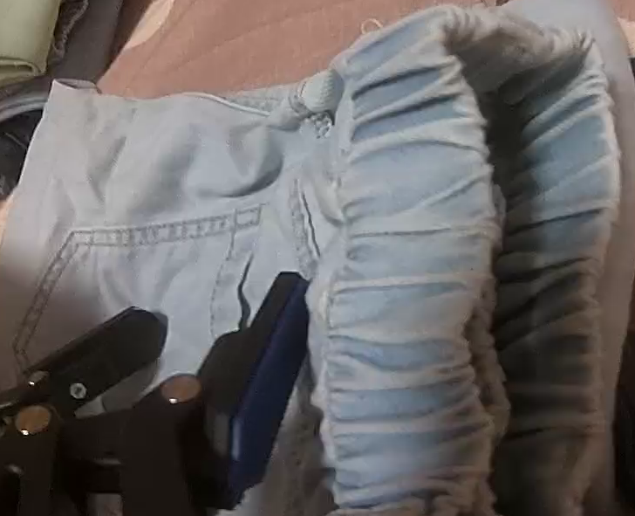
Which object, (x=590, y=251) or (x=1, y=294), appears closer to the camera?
(x=590, y=251)

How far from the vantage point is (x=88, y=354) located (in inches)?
5.67

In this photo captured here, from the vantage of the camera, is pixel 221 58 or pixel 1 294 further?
pixel 221 58

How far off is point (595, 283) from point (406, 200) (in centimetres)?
3.8

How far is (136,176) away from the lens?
170 millimetres

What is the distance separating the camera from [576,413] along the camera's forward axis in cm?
8.1

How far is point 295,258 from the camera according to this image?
5.18 inches

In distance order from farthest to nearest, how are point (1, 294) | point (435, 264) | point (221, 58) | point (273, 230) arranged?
1. point (221, 58)
2. point (1, 294)
3. point (273, 230)
4. point (435, 264)

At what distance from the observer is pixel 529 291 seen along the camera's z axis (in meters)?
0.090

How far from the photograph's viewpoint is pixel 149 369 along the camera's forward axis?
0.523ft

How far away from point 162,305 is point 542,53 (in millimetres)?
128

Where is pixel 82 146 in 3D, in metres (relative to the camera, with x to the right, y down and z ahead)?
(-0.092, -0.038, 0.189)

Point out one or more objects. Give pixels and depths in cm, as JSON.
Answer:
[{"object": "bunched waistband", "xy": [439, 191], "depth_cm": 7.7}]

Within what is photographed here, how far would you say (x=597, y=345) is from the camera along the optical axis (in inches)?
3.26

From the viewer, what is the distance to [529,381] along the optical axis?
88mm

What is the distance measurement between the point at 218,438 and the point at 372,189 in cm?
4.7

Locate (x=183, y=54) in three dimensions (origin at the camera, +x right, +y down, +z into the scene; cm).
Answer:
(-8.4, -11.5, 29.6)

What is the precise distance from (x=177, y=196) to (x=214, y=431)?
0.098 meters
